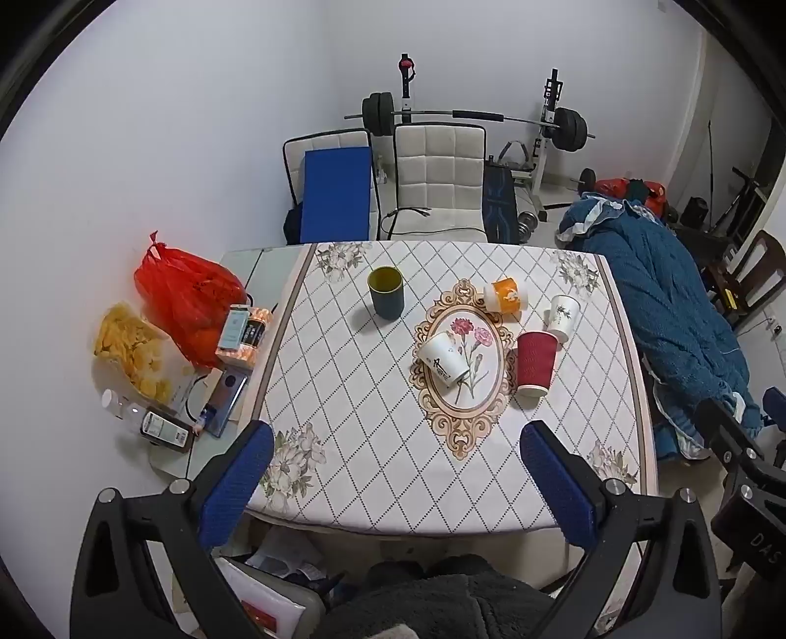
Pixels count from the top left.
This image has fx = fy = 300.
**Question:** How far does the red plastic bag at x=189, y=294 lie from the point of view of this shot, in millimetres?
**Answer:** 576mm

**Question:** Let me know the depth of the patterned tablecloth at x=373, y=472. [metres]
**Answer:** 0.514m

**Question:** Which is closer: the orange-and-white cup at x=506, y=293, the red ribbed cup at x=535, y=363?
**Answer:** The red ribbed cup

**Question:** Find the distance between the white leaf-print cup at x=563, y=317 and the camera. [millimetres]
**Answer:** 583mm

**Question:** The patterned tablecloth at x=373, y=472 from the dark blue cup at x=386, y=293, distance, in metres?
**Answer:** 0.344m

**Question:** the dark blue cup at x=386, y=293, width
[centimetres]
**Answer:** 6.7cm

